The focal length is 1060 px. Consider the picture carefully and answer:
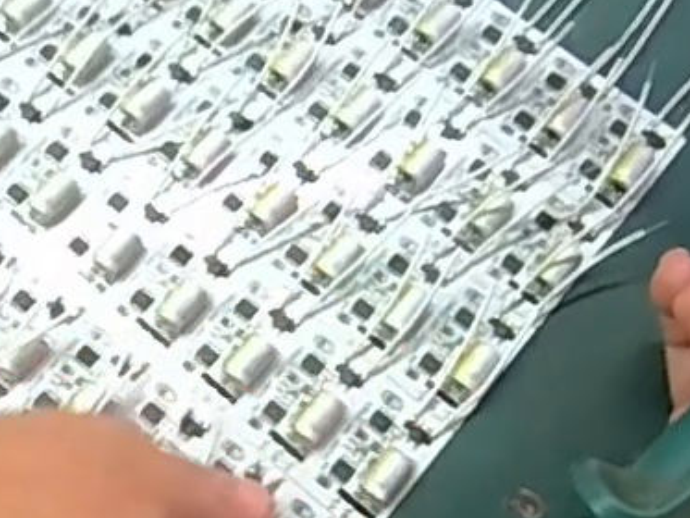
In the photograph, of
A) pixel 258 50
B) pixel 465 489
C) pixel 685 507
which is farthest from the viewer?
pixel 258 50

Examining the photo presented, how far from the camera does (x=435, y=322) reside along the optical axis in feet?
0.896

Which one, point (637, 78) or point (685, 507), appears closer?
point (685, 507)

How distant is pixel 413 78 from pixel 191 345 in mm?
95

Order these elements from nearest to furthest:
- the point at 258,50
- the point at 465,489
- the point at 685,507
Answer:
the point at 685,507, the point at 465,489, the point at 258,50

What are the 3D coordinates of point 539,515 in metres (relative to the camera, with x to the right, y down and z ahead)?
(0.048, 0.063, 0.261)

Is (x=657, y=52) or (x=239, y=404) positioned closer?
(x=239, y=404)

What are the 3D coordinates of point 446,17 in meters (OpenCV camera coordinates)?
(0.028, -0.067, 0.291)

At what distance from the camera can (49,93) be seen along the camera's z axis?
0.287 meters

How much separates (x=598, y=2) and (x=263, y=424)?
15.1 cm

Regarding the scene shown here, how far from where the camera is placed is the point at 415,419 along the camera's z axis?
266 mm

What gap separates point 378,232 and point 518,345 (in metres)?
0.047

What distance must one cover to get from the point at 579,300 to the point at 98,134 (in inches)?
5.34

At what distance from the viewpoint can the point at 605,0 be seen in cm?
30.0

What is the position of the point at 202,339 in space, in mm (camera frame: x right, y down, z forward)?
(-36, 20, 270)

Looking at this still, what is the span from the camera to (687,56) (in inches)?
11.63

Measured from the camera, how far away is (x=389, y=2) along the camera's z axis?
29.8cm

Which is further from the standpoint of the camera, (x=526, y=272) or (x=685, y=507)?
(x=526, y=272)

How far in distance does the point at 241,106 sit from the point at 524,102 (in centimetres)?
7.8

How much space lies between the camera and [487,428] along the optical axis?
267mm

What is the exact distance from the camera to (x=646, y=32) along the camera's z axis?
297 mm

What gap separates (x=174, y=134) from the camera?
284 millimetres
